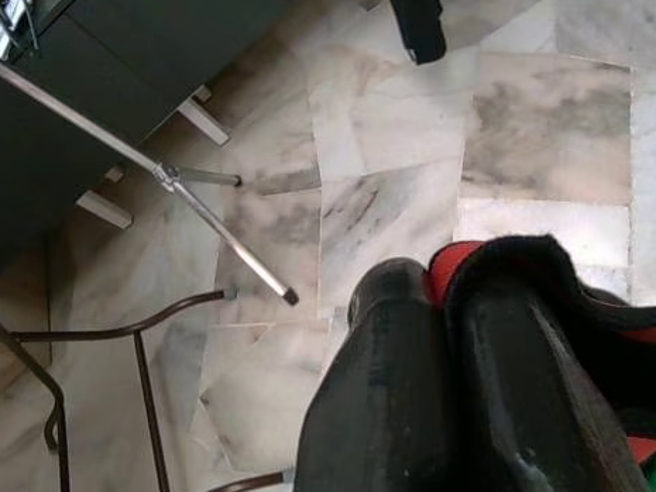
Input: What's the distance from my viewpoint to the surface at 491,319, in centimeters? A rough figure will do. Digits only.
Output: 7
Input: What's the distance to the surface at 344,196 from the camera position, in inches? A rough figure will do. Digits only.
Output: 47
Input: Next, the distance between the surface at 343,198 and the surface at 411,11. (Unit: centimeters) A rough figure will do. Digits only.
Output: 38
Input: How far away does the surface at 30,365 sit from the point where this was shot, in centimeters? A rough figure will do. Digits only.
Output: 114
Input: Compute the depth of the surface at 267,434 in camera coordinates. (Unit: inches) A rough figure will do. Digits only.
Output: 41
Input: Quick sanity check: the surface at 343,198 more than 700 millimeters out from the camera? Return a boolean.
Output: True
